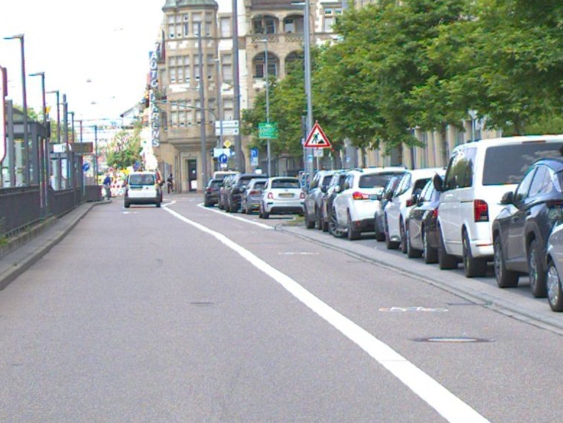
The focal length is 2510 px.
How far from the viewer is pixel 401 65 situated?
248ft

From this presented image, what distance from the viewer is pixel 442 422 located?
1519 centimetres

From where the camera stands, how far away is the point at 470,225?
37594 millimetres

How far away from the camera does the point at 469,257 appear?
38.2 metres

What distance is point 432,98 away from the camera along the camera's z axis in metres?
75.4

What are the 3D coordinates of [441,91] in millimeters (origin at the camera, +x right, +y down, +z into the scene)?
(4761, -3538, 74605)

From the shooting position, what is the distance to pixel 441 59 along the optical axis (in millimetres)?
74448

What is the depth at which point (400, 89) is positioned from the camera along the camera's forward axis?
248 ft

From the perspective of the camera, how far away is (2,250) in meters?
38.2

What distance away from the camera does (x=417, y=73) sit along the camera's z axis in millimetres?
73464
